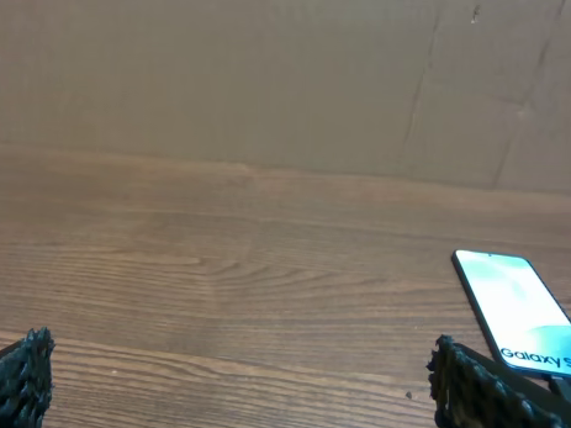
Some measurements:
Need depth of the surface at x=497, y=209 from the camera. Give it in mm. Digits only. 563
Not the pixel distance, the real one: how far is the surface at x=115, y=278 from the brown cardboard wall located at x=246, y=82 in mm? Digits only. 339
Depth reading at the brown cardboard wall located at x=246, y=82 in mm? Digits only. 568
